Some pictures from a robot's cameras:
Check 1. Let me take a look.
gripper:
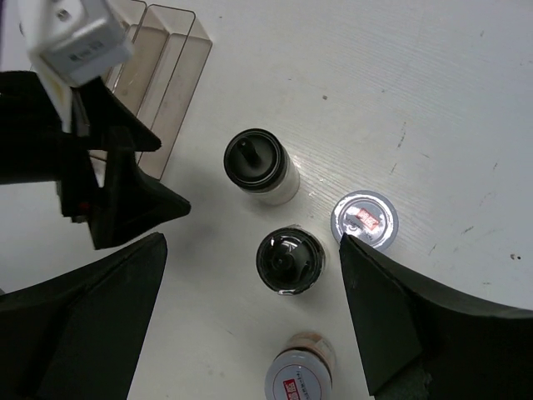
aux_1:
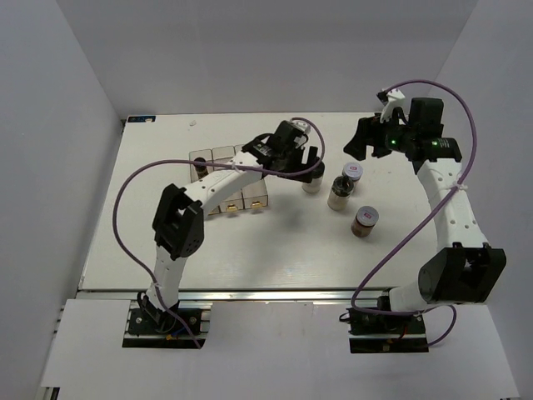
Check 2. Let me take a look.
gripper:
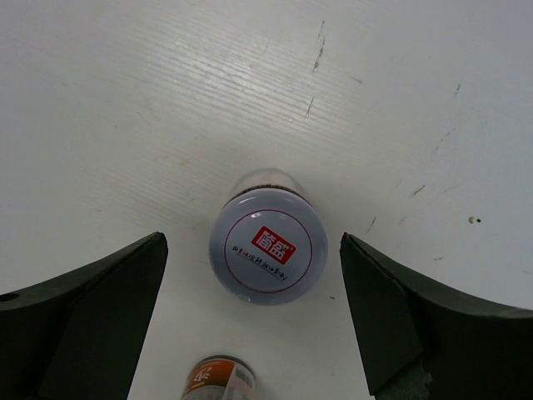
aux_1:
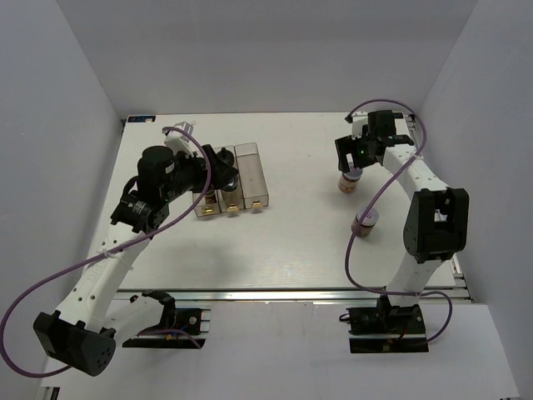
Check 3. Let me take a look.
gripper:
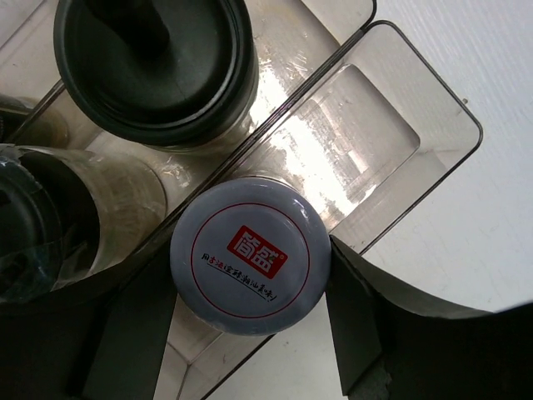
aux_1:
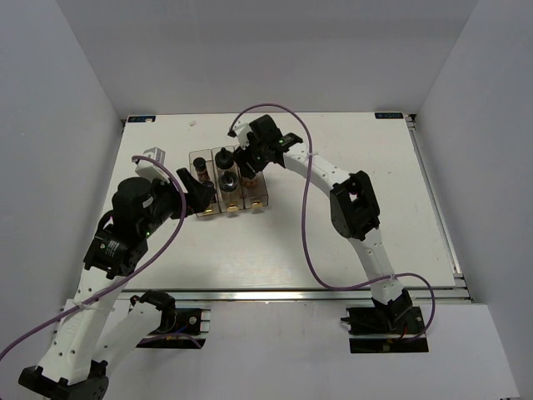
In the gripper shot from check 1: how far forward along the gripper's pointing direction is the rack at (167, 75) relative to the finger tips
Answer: Still 37.9 centimetres.
